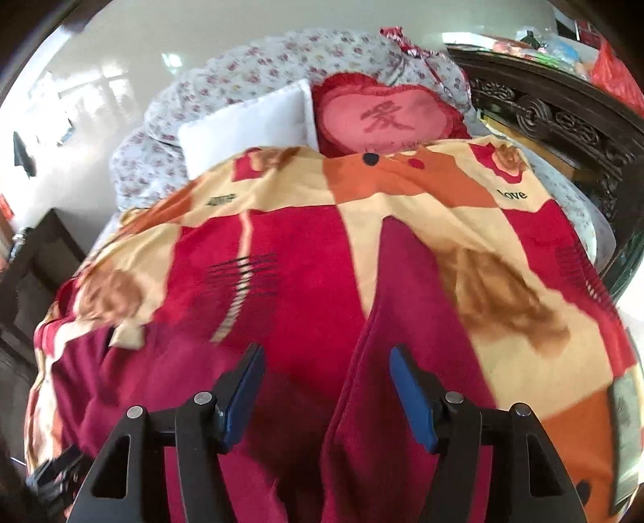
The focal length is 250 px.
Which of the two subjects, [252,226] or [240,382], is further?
[252,226]

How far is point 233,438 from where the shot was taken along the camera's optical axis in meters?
0.064

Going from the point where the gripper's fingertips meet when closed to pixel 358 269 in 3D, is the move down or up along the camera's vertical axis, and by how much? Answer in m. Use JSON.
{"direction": "up", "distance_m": 0.053}

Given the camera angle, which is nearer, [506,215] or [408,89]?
[506,215]

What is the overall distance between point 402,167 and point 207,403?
38.3cm

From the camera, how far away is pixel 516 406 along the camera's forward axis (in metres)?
0.062

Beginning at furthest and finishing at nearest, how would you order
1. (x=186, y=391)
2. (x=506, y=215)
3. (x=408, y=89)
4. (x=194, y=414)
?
(x=408, y=89) → (x=506, y=215) → (x=186, y=391) → (x=194, y=414)

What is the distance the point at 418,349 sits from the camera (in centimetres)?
15.4

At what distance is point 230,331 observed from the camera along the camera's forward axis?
0.227 m

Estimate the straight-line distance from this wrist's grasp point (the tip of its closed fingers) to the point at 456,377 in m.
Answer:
0.083

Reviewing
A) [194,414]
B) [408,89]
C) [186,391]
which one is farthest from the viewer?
[408,89]

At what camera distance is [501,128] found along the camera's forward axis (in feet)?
2.309

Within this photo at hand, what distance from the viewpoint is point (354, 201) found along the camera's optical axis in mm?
316

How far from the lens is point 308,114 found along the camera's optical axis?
55.4cm

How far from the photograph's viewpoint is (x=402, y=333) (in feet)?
0.553

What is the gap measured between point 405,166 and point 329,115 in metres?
0.371

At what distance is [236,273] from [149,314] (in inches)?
5.55

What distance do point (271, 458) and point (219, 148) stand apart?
675 mm

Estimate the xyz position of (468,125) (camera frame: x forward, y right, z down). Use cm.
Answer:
(56.6, 46.0, -50.9)

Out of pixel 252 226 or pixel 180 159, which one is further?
pixel 180 159

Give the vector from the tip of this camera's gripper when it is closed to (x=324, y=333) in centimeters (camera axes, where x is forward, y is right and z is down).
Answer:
(7.6, 0.0, 0.3)

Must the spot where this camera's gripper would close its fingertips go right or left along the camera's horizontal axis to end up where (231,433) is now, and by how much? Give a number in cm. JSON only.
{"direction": "left", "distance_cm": 3.0}

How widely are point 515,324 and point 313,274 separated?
216 millimetres

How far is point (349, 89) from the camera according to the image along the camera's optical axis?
21.46 inches

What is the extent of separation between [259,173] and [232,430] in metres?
0.390

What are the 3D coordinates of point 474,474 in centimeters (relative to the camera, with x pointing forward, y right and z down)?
(4.0, 3.8, 4.7)

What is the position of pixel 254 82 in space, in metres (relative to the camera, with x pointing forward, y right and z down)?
(0.530, -0.204, -0.600)
